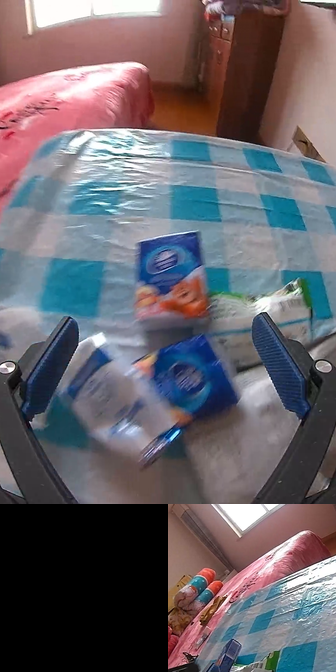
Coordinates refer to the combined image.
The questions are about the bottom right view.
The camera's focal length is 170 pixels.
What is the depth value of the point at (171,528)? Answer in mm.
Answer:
I'd estimate 3040 millimetres.
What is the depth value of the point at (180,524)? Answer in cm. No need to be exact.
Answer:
Around 322 centimetres.
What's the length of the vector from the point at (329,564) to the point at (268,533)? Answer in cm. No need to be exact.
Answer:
Roughly 259 centimetres.
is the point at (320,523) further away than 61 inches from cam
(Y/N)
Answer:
Y
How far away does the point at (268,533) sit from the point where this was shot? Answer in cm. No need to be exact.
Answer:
277 centimetres, roughly.
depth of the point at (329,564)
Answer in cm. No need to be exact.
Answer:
Looks like 34 centimetres.
